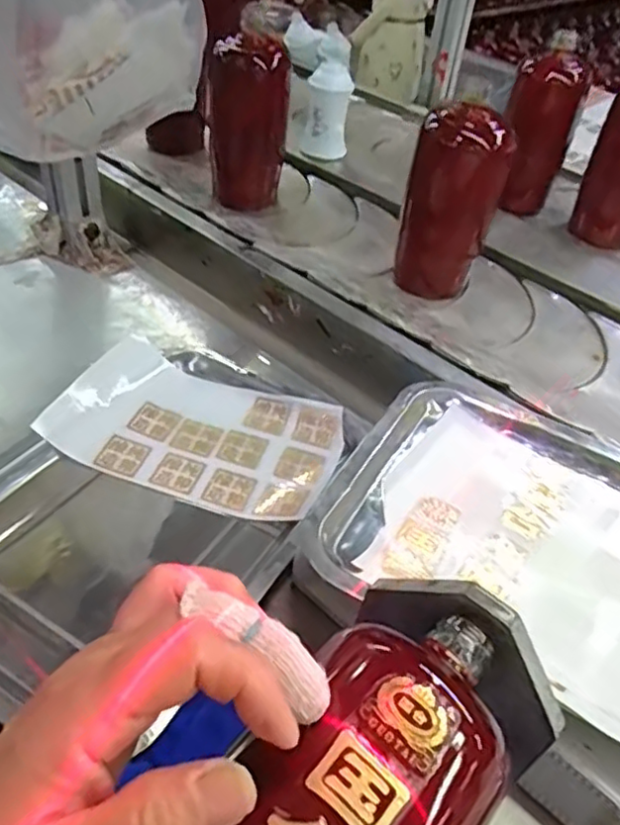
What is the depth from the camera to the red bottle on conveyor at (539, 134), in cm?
75.2
